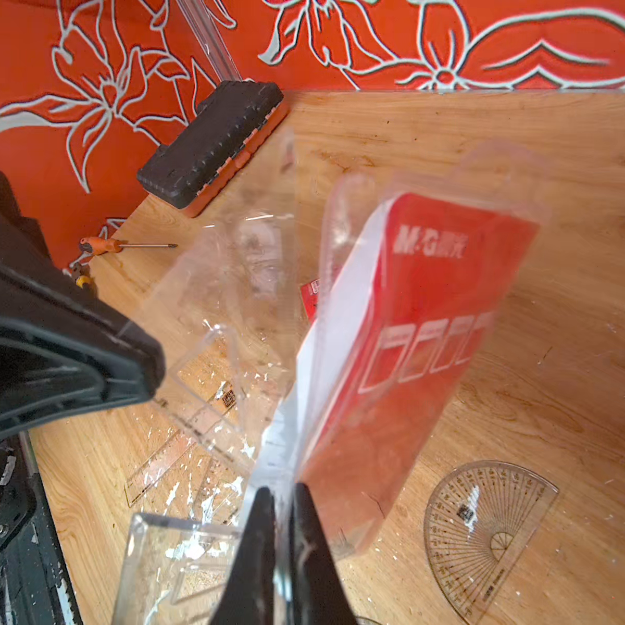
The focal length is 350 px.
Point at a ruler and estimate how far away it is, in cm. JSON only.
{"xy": [489, 502], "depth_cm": 24.3}
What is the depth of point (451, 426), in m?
0.276
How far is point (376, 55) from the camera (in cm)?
54.3
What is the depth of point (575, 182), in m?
0.334
